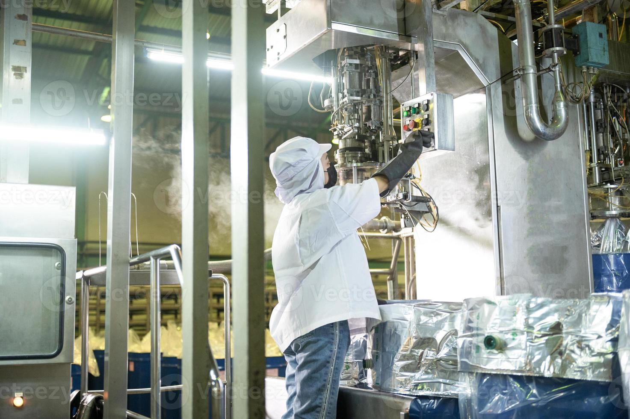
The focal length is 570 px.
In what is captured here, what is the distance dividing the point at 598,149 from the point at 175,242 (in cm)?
846

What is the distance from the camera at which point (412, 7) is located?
2904mm

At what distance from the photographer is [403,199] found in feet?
9.28

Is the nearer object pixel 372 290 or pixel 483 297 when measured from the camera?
pixel 483 297

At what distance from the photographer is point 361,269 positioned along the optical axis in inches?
94.9

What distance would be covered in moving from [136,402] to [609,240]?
448 cm

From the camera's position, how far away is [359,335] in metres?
2.58

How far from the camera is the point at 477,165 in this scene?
311 cm

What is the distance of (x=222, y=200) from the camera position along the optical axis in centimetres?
1131

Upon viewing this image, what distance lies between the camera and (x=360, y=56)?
2.93m

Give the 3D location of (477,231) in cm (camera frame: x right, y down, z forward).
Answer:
(87, 12, 307)

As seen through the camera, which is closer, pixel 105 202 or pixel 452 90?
pixel 452 90

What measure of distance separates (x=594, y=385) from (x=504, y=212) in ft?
4.89

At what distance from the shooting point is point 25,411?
268cm

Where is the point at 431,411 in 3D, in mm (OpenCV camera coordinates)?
(416, 723, 2053)

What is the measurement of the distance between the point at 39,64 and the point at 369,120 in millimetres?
8716

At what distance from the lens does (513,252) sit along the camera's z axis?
2.99 m

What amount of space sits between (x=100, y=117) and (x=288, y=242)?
9.42m

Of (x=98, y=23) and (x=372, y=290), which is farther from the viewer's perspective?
(x=98, y=23)

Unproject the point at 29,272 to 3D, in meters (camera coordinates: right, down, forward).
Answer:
(-1.36, 0.30, 2.73)

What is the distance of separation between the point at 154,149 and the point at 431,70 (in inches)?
353

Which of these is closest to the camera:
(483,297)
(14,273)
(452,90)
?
(483,297)

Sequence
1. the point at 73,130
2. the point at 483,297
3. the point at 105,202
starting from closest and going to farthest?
the point at 483,297
the point at 73,130
the point at 105,202
